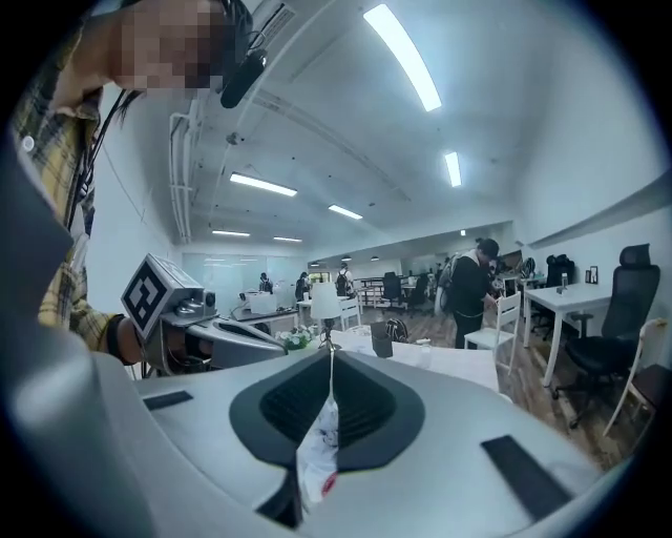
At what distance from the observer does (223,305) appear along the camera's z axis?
4.495m

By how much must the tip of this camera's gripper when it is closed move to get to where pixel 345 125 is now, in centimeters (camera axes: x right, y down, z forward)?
(15.9, -219.2, 179.1)

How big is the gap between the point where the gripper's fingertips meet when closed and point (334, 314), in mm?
652

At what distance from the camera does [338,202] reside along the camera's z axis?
4492 mm

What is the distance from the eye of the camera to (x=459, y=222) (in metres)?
3.308

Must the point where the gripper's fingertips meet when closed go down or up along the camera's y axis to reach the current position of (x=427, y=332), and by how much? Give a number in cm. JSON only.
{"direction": "down", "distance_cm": 111.5}

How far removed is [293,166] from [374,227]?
122.59 inches

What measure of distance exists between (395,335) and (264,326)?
2433mm

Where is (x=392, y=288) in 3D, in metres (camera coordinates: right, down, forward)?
(1.610, 0.576, 4.365)

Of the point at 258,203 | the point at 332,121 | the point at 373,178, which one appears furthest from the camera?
the point at 258,203

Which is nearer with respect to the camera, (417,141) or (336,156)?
(417,141)

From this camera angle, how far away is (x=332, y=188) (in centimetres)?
380.3

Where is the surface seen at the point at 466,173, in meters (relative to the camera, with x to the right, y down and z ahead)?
(2.945, -2.126, 2.645)

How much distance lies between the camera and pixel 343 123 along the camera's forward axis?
185.7 cm

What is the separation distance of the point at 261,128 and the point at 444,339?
4367 mm

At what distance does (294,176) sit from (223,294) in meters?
4.274

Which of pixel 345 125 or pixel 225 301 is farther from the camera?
pixel 225 301

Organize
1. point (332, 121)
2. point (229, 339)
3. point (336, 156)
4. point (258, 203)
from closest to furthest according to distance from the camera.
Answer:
point (229, 339) → point (332, 121) → point (336, 156) → point (258, 203)

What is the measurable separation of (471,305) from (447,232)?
306.4cm

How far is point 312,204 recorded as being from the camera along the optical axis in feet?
15.088

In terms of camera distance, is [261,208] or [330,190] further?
[261,208]

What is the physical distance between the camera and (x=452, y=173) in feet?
7.024

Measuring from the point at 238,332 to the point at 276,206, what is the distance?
512.8 cm

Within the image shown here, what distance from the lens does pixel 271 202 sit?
4.292 m

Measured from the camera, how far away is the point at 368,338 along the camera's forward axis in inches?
36.39

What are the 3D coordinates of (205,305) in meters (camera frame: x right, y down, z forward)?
(-0.155, 0.044, 0.155)

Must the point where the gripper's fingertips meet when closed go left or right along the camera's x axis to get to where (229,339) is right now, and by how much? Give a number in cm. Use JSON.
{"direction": "left", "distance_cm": 9.0}
